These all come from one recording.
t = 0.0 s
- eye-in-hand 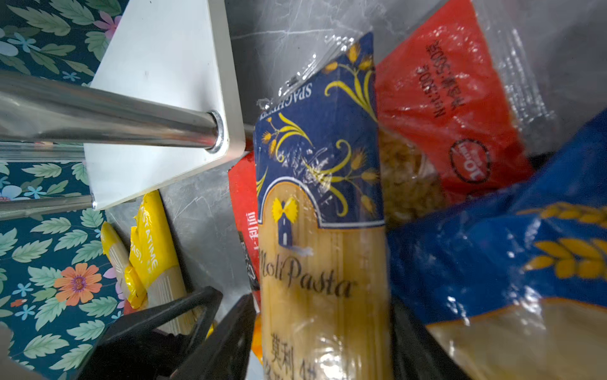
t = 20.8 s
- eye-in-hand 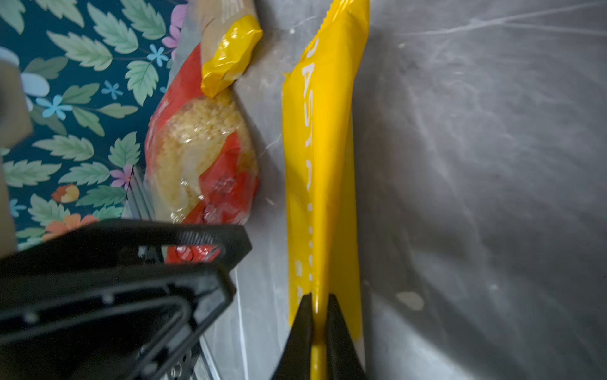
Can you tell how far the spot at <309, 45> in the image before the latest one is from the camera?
Roughly 7.1 inches

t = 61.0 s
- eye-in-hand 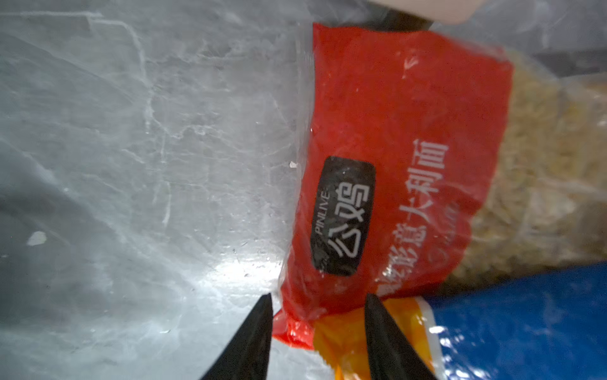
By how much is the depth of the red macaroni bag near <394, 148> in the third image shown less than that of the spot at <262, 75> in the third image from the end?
5.1 inches

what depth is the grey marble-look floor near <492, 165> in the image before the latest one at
Roughly 3.9 inches

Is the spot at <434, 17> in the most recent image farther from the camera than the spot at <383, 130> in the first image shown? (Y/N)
N

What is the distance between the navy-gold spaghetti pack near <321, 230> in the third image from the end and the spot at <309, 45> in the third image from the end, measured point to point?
Roughly 6.2 inches

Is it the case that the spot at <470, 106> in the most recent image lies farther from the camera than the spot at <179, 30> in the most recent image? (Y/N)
N

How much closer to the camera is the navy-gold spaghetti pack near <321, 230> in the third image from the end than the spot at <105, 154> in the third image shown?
1.9 inches

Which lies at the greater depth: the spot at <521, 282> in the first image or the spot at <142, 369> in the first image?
The spot at <142, 369> in the first image

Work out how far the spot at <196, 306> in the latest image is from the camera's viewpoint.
Roughly 5.7 inches

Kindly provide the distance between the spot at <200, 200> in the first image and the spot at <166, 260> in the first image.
Roughly 4.6 inches

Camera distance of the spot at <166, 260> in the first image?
Roughly 13.3 inches

